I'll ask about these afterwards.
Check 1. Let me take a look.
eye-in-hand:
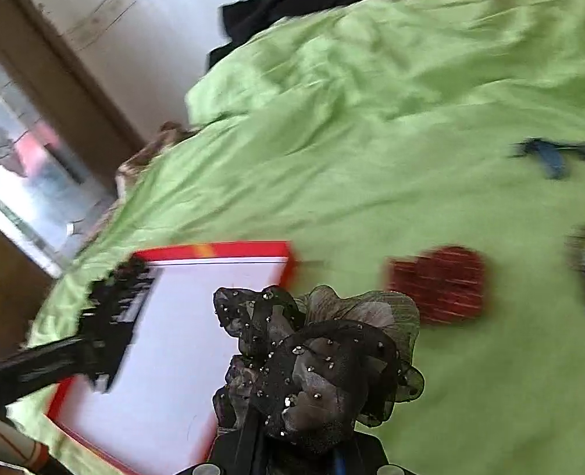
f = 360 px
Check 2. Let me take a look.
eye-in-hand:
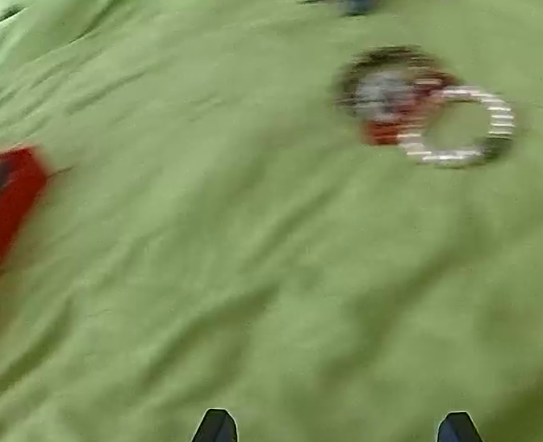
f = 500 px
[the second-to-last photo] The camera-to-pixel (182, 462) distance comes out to 10 inches.
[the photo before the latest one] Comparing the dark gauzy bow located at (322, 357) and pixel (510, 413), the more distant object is pixel (510, 413).
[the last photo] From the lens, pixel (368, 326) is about 8 inches away.
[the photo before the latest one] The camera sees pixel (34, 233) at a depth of 36 inches.
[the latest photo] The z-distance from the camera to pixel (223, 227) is 10 inches.
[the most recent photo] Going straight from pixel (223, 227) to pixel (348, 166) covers 3 inches.
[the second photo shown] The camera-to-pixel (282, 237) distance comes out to 10 inches.
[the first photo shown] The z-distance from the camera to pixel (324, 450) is 3 inches.
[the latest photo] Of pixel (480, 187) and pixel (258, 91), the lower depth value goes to pixel (480, 187).
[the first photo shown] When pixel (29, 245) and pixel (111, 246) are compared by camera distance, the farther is pixel (29, 245).
